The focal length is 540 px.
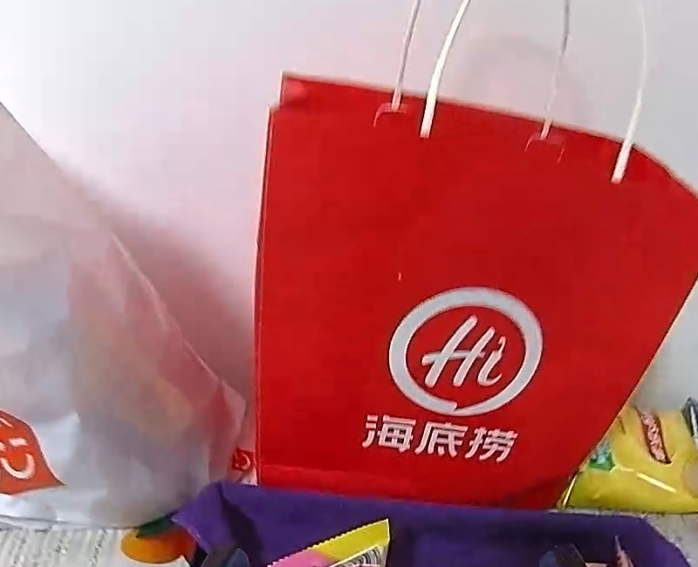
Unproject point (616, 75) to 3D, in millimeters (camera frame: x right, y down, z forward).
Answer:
(182, -160, 331)

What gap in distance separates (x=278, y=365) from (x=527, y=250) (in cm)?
14.1

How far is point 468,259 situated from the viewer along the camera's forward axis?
25.0 centimetres

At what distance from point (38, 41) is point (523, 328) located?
1.158 ft

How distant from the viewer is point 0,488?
0.256m

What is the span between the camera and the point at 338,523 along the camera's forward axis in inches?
12.78

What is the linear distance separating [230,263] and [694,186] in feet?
1.217

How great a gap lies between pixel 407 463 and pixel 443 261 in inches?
5.65

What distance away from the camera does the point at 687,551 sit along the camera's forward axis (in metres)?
0.344

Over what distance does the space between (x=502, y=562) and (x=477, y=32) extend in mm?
359

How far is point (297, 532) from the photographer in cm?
32.2

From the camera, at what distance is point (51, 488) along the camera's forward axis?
260 millimetres

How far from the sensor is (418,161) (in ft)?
0.737

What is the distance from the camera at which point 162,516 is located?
1.077 feet

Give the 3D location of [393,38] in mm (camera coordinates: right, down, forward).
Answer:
(24, -158, 317)

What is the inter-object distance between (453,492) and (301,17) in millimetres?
325

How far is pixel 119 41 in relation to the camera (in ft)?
0.978

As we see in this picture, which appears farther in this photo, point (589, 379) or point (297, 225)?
point (589, 379)

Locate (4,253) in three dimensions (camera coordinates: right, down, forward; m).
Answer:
(-0.146, -0.022, 0.196)

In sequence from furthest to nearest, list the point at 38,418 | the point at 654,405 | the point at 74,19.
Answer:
the point at 654,405 > the point at 74,19 > the point at 38,418

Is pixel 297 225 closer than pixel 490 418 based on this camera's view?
Yes

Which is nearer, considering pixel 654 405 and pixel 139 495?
pixel 139 495

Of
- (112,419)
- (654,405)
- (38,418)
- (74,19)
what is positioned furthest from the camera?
(654,405)
